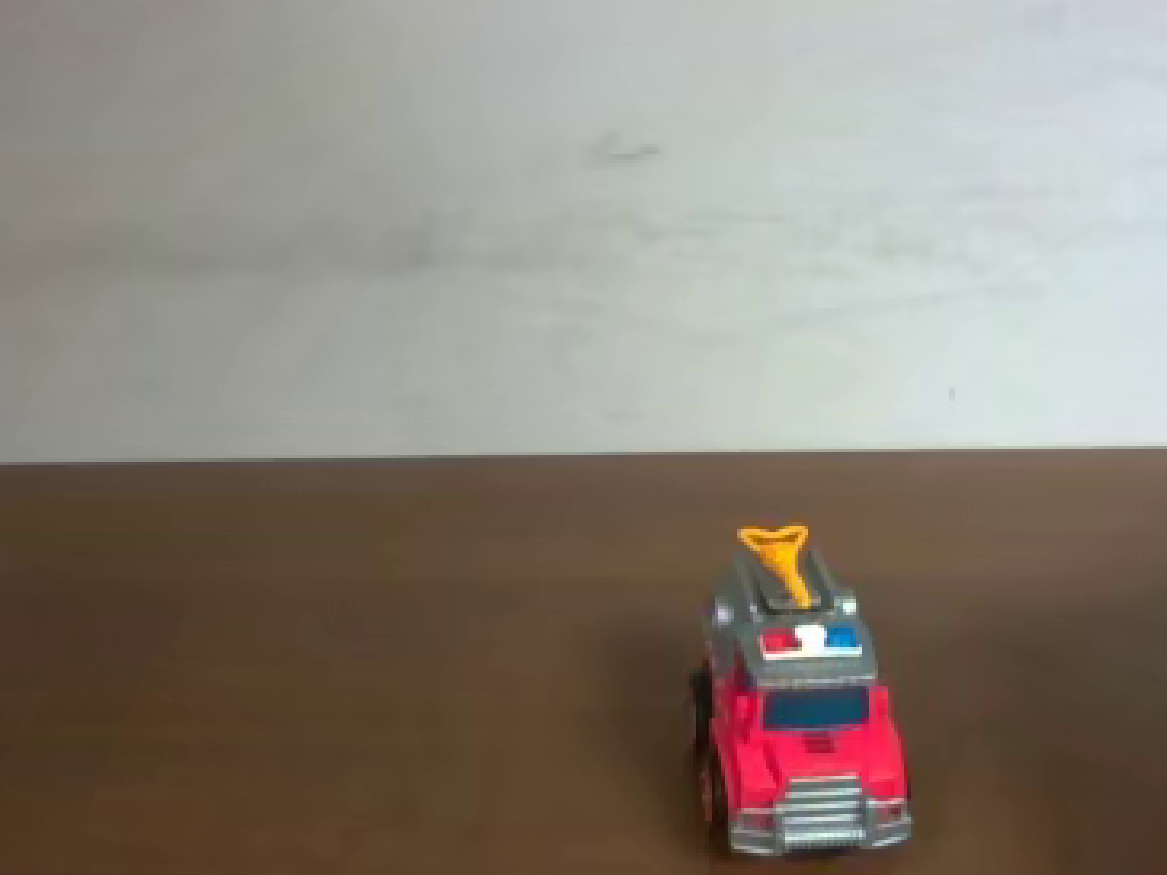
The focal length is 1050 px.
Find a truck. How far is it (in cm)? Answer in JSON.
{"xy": [796, 738], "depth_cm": 32.7}
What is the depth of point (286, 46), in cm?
54.0
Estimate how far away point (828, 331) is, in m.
0.59
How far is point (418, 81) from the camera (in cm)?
54.2
